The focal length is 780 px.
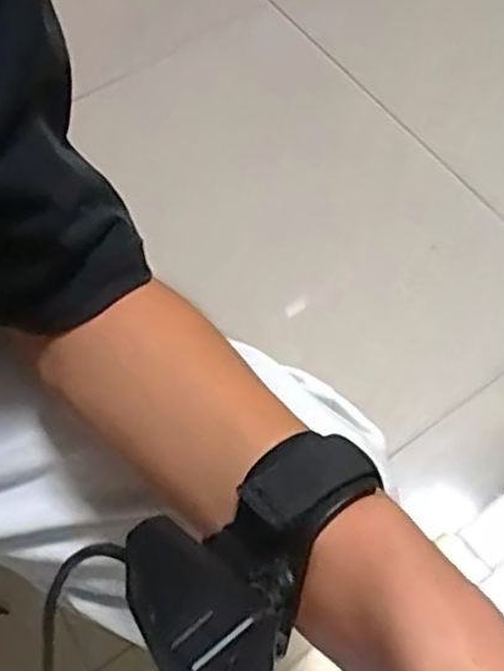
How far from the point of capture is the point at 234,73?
1120mm

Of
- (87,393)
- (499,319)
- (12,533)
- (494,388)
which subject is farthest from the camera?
(499,319)

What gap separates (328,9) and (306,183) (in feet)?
0.800

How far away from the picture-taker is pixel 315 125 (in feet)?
3.459

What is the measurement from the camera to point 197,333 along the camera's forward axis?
1.085 feet

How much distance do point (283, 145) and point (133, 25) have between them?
32.1 cm

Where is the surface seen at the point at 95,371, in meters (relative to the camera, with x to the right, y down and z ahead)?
(-0.065, 0.015, 0.333)

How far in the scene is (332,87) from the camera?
101.4 centimetres

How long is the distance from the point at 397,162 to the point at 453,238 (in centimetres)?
12.3

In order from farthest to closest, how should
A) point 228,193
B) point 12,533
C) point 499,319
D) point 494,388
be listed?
point 228,193, point 499,319, point 494,388, point 12,533

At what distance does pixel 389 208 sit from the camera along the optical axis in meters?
1.006

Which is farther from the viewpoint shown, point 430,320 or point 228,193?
point 228,193

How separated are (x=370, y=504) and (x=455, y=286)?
2.492 ft

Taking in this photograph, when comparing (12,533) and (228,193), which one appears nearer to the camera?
(12,533)

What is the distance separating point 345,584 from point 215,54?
40.16 inches

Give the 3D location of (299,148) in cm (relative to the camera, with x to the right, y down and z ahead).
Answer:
(6.8, -26.7, 108.6)

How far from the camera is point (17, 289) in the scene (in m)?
0.334

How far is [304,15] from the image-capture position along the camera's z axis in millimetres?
1053

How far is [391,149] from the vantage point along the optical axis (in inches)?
38.35

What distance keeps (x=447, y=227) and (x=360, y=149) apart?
0.163m

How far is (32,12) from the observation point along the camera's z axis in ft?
0.966

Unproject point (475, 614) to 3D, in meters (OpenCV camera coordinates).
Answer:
(0.062, 0.077, 0.220)

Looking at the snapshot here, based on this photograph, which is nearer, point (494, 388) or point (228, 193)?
point (494, 388)
